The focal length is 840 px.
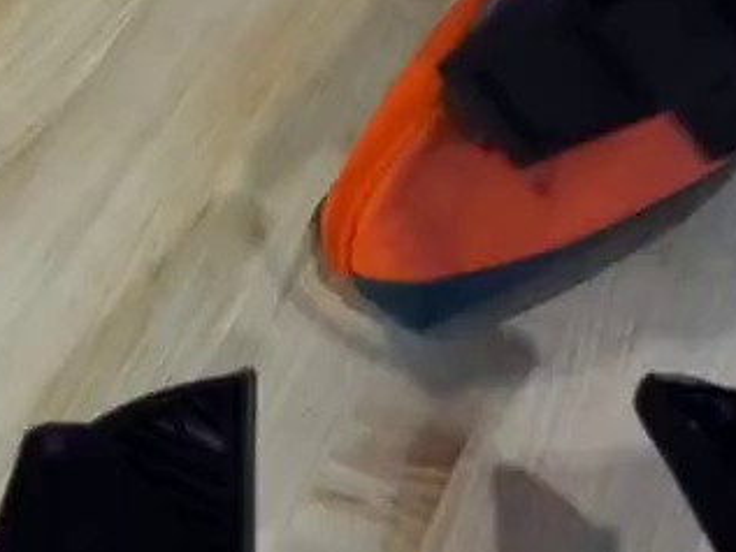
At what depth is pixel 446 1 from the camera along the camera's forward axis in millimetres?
433

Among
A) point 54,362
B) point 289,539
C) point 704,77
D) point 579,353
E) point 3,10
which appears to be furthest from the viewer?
point 3,10

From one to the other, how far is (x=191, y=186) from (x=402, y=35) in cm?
13.0

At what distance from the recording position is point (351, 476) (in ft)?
1.070

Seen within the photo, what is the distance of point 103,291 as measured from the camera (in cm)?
34.9

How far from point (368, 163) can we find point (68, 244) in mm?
143

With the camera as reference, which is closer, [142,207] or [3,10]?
[142,207]

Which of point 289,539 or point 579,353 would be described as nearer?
point 289,539

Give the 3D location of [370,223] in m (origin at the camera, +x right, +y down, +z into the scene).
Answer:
(0.000, -0.018, 0.304)

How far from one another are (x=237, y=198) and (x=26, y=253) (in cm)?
9.6

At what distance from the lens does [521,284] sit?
14.53 inches

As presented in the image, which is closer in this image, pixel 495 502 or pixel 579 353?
pixel 495 502

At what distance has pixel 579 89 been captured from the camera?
0.218 metres

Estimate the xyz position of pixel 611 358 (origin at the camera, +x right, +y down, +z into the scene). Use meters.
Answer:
(0.098, 0.034, 0.359)

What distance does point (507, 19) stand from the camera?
0.219 metres

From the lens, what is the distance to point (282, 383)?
0.339m

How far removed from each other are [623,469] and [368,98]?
197mm

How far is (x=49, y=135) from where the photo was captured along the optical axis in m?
0.380

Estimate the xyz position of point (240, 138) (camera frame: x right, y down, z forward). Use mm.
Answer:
(-59, -63, 388)

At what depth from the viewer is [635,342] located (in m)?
0.363

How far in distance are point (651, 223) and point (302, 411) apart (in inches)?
6.84

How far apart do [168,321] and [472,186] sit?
0.136 meters

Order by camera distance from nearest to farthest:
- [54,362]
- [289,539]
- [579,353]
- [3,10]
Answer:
[289,539] → [54,362] → [579,353] → [3,10]
